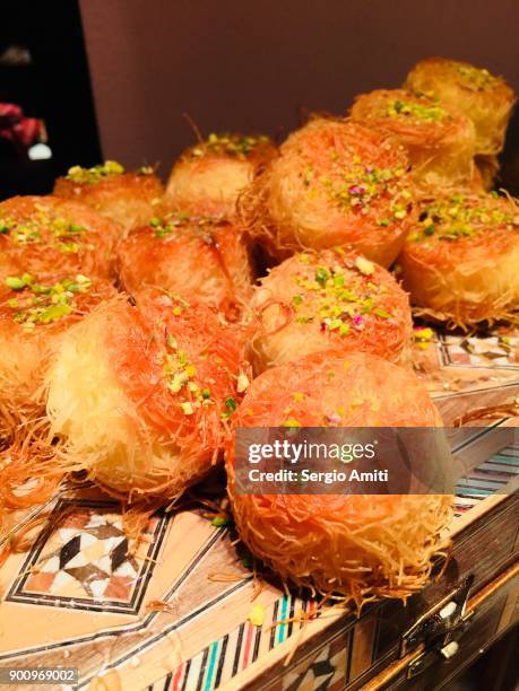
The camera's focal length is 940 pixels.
The round kunafa dessert at <342, 523> has a width of 60 mm.
From where the picture was taken, the metal hinge on box at <438, 630> is about 255 mm away.
The real-world length of the metal hinge on box at <438, 630> comes to approximately 33 mm.
